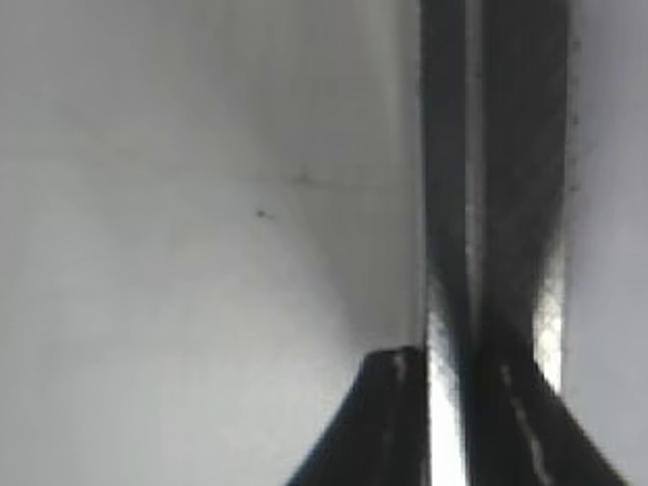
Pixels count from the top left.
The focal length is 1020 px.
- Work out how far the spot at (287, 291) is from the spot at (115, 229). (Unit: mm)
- 21 mm
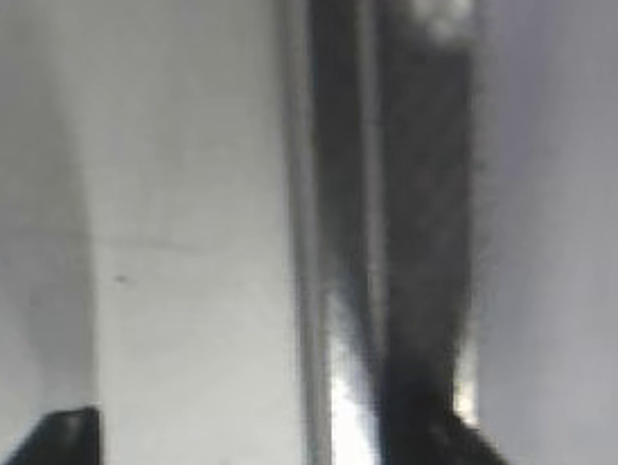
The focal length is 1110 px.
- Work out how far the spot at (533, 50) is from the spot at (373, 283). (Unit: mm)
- 29 mm
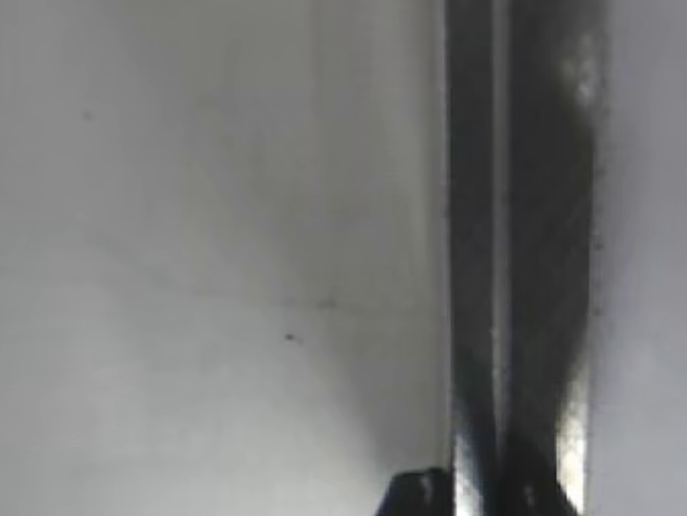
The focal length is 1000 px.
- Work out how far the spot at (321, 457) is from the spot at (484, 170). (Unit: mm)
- 41 mm
